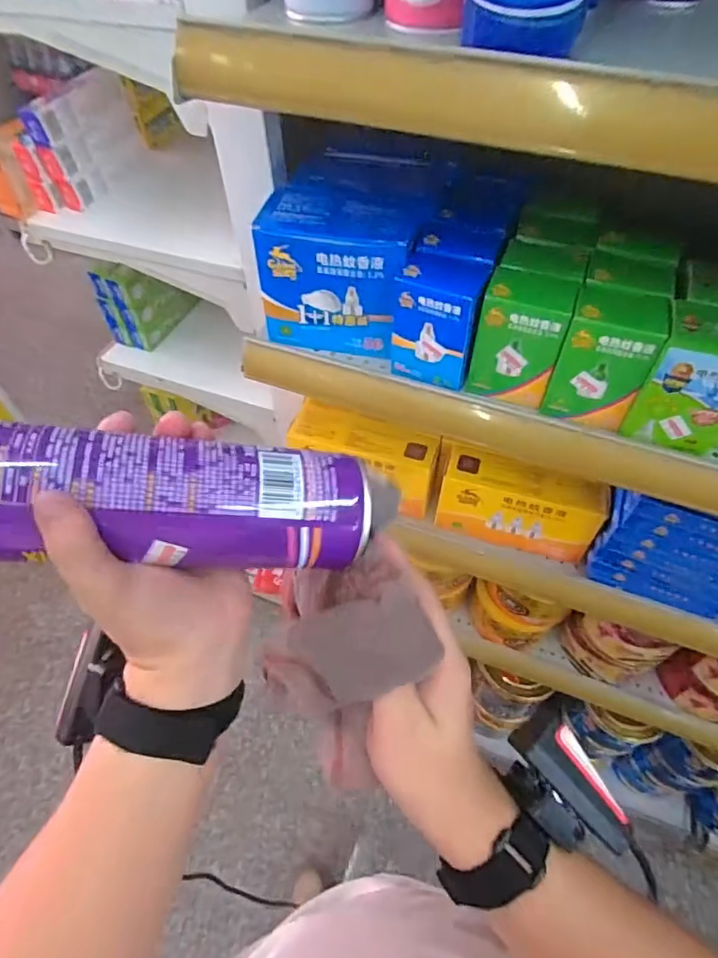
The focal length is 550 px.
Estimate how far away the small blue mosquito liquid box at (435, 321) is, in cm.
47.4
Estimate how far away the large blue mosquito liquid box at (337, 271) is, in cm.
50.7
